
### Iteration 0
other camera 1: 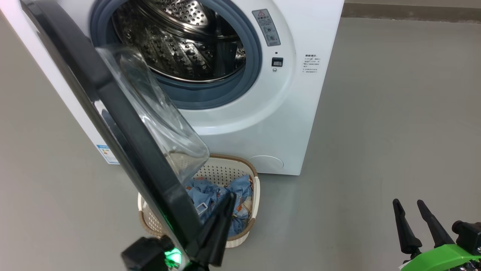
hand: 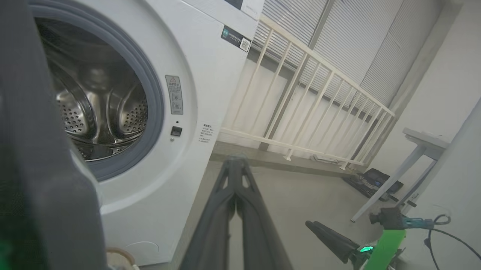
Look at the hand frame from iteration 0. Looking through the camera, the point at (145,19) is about 29.7 cm away.

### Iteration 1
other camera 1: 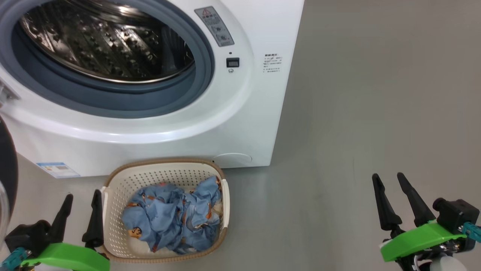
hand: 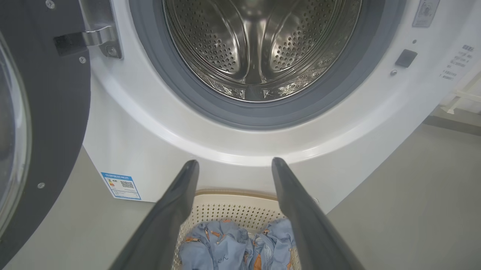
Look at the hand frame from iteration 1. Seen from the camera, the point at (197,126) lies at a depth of 32.1 cm.
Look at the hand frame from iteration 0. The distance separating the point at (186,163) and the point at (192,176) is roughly 3.9 cm.
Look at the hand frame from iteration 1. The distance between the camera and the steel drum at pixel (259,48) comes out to 52.7 cm.
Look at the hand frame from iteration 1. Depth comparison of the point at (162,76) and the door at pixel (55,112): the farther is the point at (162,76).
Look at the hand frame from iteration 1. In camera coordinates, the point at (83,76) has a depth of 19.1 cm.
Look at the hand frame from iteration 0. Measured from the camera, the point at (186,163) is 43.2 cm away.
